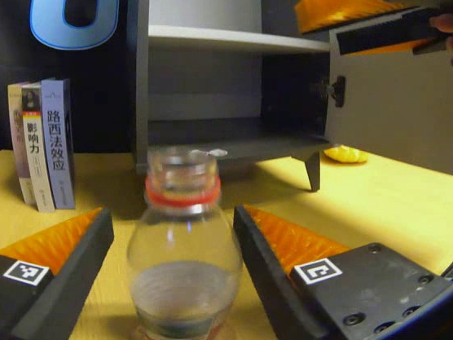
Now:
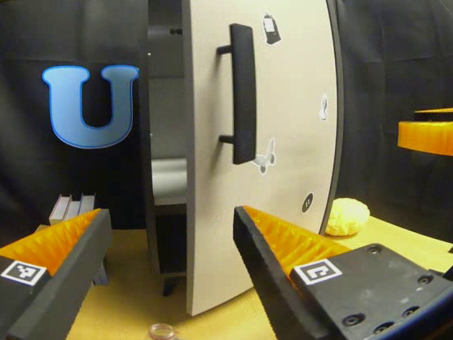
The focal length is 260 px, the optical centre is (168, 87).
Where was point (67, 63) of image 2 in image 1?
out of view
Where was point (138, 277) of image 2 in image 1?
[115, 195]
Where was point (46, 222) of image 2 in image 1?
[10, 145]
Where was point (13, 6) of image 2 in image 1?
out of view
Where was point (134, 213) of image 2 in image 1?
[115, 129]
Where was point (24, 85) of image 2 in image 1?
out of view
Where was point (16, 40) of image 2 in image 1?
out of view
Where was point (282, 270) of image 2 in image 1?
on the gripper
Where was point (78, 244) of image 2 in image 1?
on the gripper
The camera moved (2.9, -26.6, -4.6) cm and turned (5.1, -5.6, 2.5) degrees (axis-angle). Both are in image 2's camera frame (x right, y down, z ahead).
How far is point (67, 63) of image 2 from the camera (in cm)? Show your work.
Same point in image 1: out of view, so can't triangulate
Estimated depth ≈ 79.5 cm
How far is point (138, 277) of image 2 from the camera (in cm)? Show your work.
Same point in image 1: (115, 195)
Lens distortion: too large to triangulate
Estimated depth ≈ 49.4 cm
